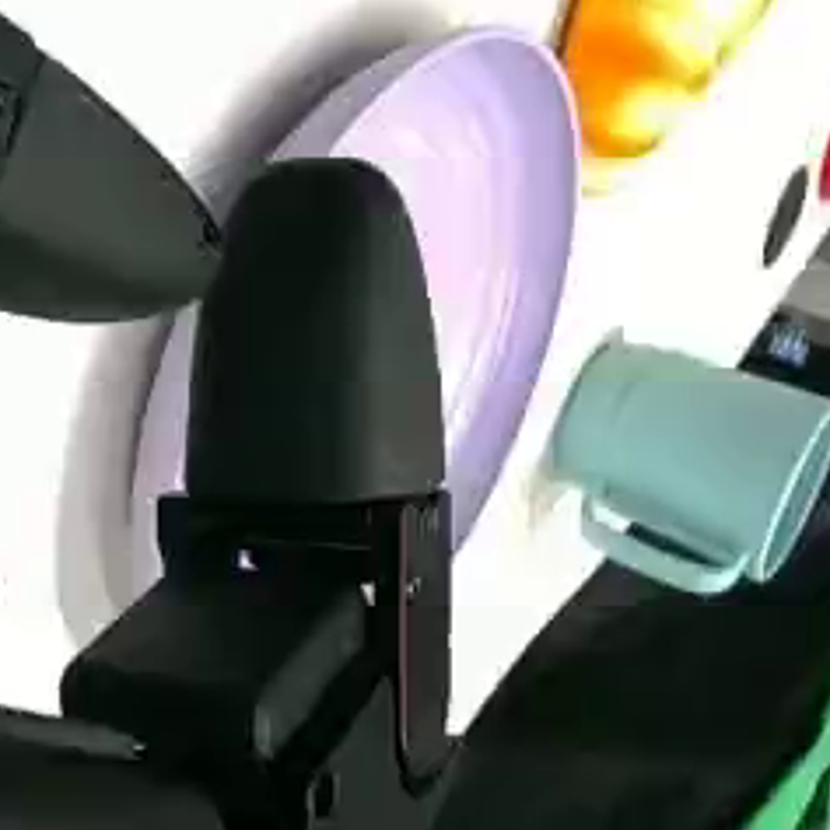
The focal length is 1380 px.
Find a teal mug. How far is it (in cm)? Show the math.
Location: (702, 460)
Edge pixels: (554, 428), (810, 513)
Apparent size = sqrt((810 - 554)^2 + (513 - 428)^2) = 270 px
Actual size: about 11.3 cm
Distance = focal length * actual size / apparent size = 1380 * 11.3 / 270 = 57.8 cm
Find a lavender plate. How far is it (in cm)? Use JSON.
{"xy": [499, 218], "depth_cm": 40.8}
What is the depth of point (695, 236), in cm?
62.6
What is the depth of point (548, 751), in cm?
101.2
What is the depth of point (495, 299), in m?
0.43
